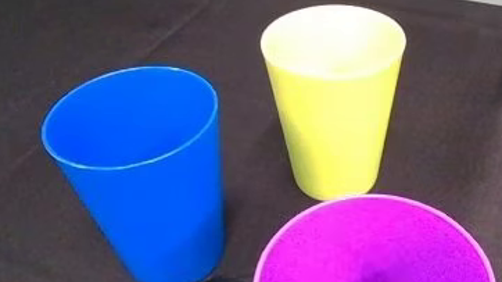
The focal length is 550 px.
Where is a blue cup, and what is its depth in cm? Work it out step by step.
Pixel: (131, 136)
Edge pixels: (101, 77), (221, 254)
Apparent size = √((221 − 101)² + (254 − 77)²) = 214 px
Actual size ≈ 9.1 cm
Distance from the camera = focal length × actual size / apparent size = 550 × 9.1 / 214 = 23.4 cm
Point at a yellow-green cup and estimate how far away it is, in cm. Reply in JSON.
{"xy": [333, 57], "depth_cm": 27.7}
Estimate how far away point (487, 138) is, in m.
0.32
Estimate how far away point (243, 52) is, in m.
0.40
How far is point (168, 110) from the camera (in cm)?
23.6
